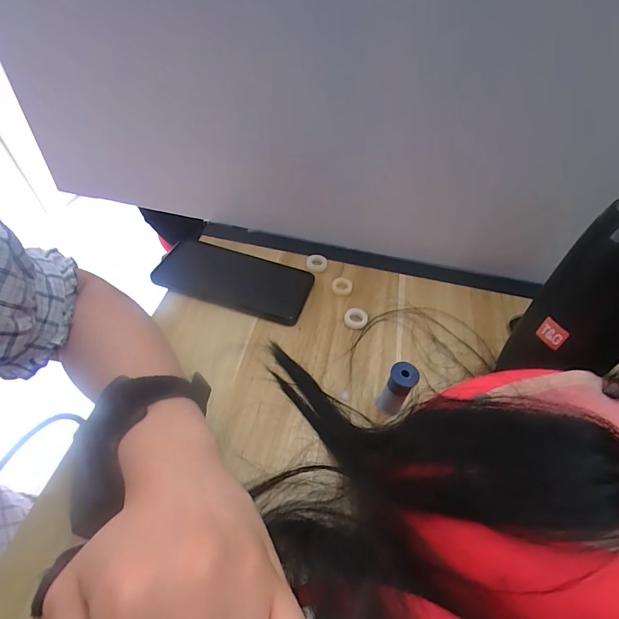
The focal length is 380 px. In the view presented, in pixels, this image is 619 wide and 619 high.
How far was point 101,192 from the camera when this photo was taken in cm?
48.6

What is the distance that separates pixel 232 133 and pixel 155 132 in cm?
11.0

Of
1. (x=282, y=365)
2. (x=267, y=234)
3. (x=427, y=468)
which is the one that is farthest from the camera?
(x=267, y=234)

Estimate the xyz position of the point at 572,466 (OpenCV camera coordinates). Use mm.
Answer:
(125, 75, 179)

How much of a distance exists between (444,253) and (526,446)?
310 millimetres

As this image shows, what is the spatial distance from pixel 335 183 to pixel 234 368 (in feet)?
0.622

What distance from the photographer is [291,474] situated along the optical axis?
271mm

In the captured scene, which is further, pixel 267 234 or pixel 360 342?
pixel 267 234

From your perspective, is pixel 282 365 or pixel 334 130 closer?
pixel 334 130

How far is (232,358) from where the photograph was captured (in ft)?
1.116

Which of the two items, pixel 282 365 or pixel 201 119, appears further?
pixel 282 365

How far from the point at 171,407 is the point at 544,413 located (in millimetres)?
203

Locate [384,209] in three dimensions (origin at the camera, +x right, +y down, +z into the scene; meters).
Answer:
(0.078, -0.104, 0.391)

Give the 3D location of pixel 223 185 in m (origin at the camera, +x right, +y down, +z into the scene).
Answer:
(-0.091, -0.131, 0.396)

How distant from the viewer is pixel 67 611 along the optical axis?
0.136 metres

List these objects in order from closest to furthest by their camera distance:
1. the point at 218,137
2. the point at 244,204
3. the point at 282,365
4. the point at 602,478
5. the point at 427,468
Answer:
1. the point at 602,478
2. the point at 427,468
3. the point at 218,137
4. the point at 282,365
5. the point at 244,204

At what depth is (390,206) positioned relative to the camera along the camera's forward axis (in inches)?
15.22

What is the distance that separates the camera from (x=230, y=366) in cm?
33.4

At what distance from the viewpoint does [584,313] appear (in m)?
0.258

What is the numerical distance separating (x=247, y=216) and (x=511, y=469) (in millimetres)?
368

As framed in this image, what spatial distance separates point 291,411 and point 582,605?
20.8 centimetres

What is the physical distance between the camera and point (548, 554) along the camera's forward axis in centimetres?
17.4

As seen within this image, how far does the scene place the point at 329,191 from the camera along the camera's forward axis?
1.165ft
